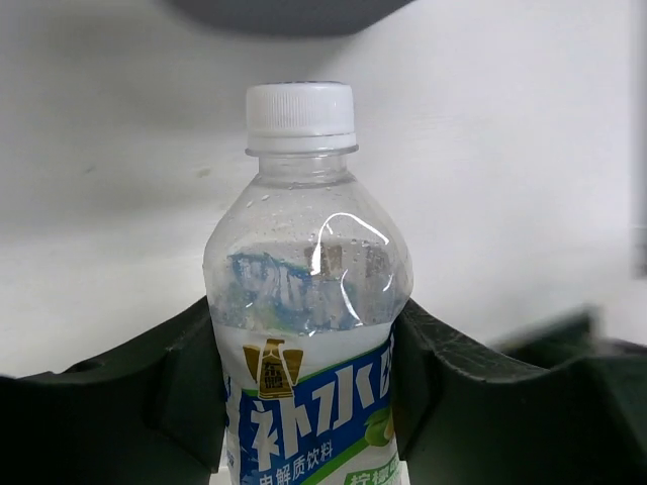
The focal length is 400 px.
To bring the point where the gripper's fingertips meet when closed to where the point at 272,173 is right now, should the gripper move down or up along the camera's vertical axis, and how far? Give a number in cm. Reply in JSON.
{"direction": "up", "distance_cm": 3.7}

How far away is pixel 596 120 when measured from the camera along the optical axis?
47.9 centimetres

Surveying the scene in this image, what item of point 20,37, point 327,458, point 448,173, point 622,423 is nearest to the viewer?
point 622,423

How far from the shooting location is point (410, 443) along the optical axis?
0.313 ft

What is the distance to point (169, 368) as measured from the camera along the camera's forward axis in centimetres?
8.1

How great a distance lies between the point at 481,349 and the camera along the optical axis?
0.08 m

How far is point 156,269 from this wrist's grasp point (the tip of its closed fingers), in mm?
164

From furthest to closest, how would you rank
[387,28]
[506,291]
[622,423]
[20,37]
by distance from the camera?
[506,291]
[387,28]
[20,37]
[622,423]

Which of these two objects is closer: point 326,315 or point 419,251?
point 326,315

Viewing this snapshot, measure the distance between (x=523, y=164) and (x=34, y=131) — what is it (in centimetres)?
43.3

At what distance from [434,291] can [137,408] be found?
345 mm

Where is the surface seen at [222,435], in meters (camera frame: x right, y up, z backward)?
(-0.031, -0.057, -0.119)

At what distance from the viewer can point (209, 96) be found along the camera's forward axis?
27.6 centimetres

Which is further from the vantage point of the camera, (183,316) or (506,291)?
(506,291)

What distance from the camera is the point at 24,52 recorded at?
0.748ft

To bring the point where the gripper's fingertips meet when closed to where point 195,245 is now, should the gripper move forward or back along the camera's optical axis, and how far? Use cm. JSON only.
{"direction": "forward", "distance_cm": 13.1}

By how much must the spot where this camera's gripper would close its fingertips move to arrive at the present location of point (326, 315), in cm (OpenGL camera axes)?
(0.6, 0.0, 5.4)

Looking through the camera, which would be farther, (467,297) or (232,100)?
(467,297)

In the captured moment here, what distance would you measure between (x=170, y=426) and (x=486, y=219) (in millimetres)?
388

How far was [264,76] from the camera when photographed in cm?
29.2

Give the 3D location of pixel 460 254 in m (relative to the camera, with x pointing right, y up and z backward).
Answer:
(0.135, -0.006, -0.396)

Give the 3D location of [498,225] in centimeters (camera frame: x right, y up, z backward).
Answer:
(18.3, 2.4, -41.8)

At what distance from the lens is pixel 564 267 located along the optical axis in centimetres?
47.6

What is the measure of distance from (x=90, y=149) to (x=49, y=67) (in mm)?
50

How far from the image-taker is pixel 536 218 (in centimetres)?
44.4

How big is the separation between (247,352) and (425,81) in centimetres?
33.4

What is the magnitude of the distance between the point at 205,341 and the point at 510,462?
0.08 metres
